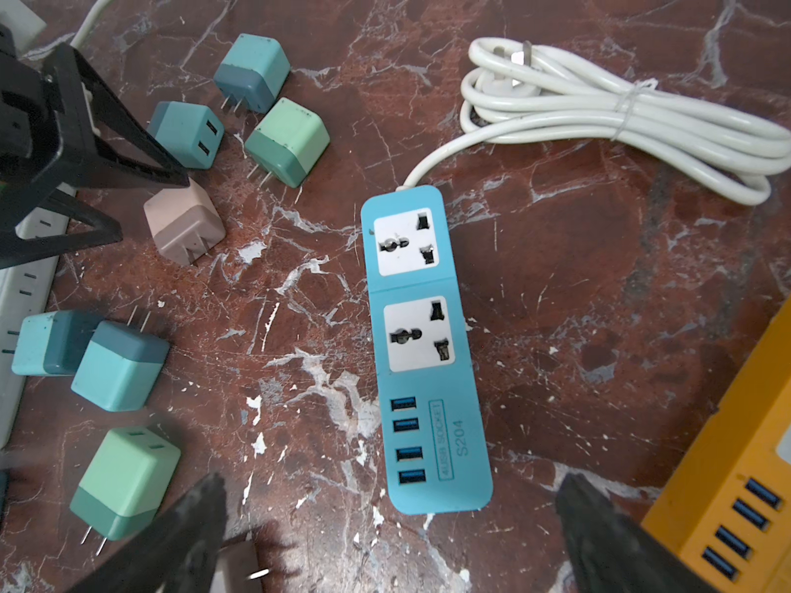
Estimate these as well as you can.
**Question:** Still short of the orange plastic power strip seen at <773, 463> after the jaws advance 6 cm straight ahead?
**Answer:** no

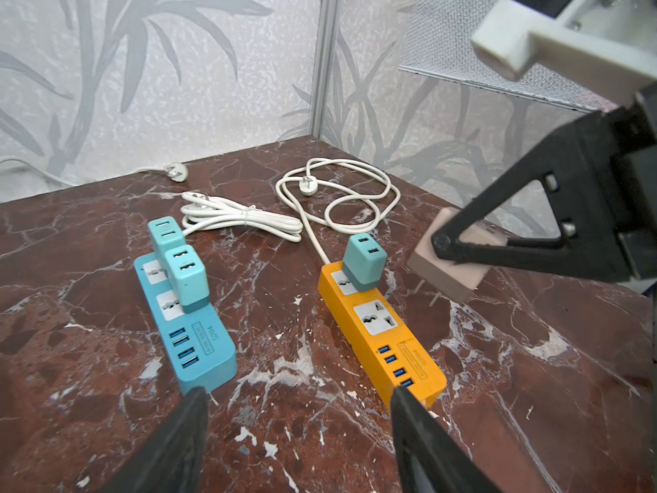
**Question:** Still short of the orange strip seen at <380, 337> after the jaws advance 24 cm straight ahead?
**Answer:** no

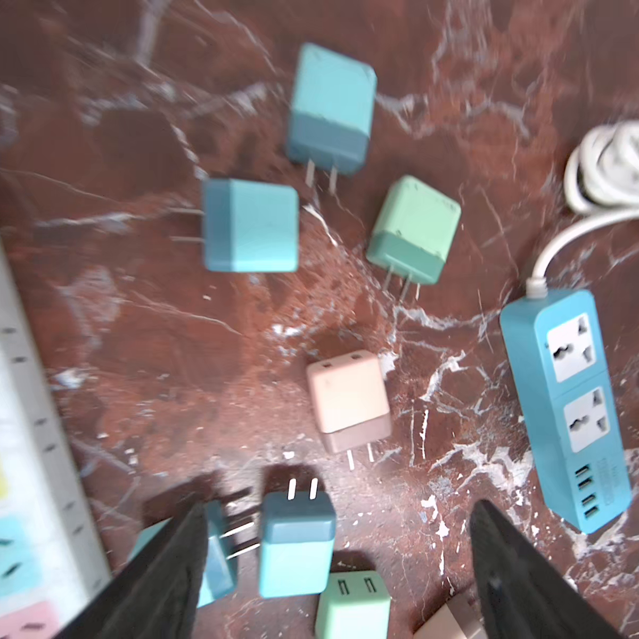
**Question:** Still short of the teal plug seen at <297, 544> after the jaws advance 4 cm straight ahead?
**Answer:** yes

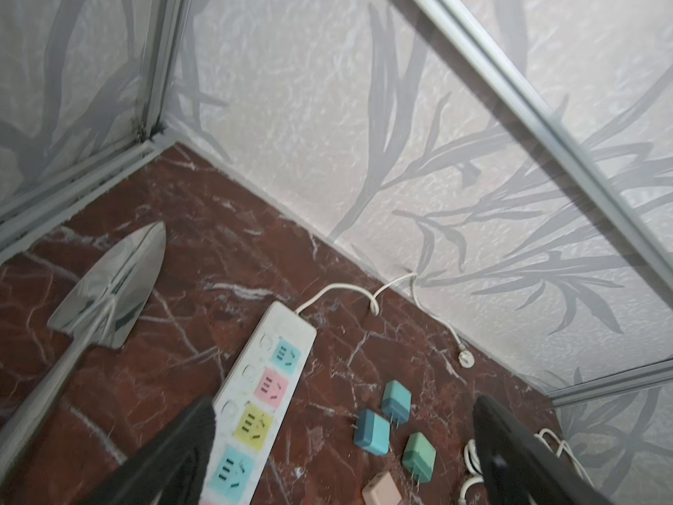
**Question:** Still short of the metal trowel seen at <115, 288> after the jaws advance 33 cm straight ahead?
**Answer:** no

